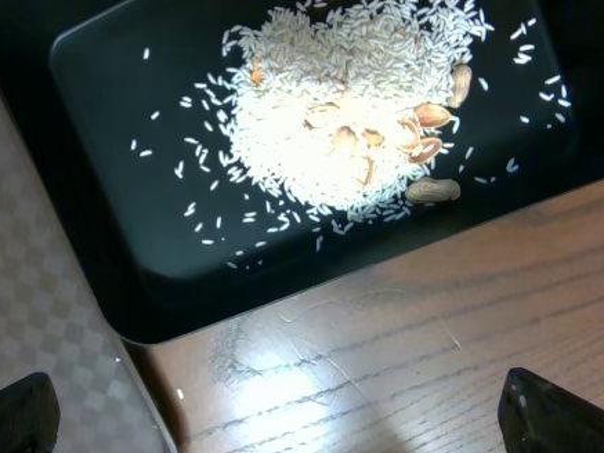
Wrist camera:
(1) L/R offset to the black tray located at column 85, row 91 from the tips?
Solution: 10.6 centimeters left.
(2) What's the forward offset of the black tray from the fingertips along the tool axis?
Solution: 19.4 centimeters.
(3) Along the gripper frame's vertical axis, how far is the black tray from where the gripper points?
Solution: 4.6 centimeters up.
